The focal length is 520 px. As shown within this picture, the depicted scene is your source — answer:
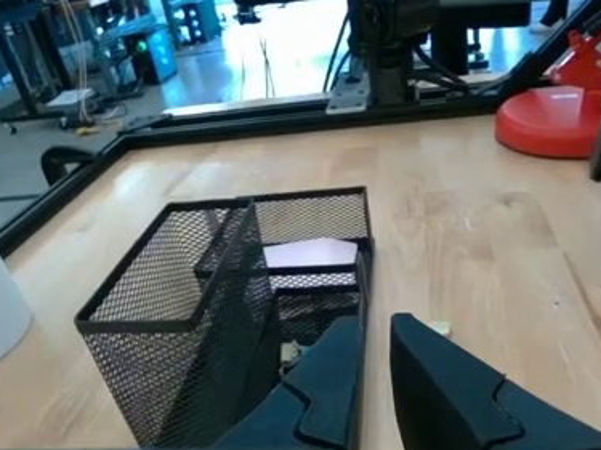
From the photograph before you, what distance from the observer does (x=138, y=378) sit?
0.216 metres

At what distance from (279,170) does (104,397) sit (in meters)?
0.316

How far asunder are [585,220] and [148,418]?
0.335m

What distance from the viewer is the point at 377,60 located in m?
0.617

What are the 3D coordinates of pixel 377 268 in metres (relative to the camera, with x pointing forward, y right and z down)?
(0.378, 0.057, 0.032)

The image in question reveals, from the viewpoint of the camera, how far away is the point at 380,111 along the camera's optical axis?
2.057 ft

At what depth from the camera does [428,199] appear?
17.90 inches

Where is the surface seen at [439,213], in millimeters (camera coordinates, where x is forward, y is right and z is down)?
(429, 117, -9)

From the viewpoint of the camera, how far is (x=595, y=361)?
0.874 feet

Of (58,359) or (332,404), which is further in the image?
(58,359)

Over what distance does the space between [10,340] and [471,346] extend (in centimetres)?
31.3

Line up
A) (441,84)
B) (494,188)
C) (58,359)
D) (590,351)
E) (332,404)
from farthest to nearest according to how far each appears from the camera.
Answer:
(441,84), (494,188), (58,359), (590,351), (332,404)

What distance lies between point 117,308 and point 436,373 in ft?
0.612

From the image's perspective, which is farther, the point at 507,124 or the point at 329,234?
the point at 507,124

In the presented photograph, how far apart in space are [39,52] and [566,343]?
4.337 m

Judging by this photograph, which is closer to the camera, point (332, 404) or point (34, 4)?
point (332, 404)

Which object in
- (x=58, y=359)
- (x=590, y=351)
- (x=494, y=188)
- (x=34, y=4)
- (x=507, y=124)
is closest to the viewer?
(x=590, y=351)

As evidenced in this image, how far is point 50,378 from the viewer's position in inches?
13.23

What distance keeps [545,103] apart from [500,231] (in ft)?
0.718

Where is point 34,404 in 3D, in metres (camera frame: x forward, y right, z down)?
(0.318, -0.162, 0.110)

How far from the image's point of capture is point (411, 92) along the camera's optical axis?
24.85 inches

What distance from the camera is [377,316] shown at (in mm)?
331

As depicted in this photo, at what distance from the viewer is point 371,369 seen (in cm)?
29.3
